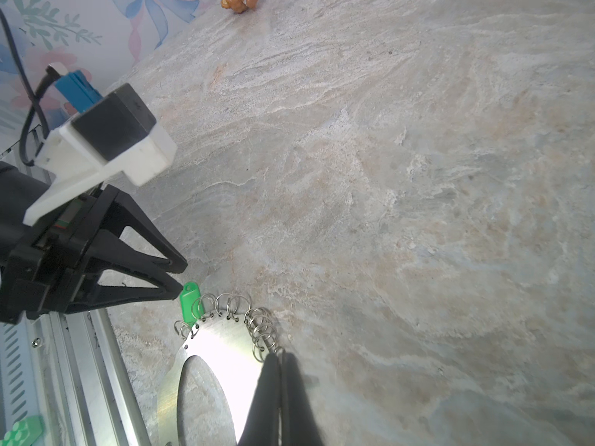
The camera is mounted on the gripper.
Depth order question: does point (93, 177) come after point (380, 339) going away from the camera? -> no
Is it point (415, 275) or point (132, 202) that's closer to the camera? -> I'd say point (132, 202).
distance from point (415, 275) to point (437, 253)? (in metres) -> approx 0.028 m
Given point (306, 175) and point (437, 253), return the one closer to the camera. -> Point (437, 253).
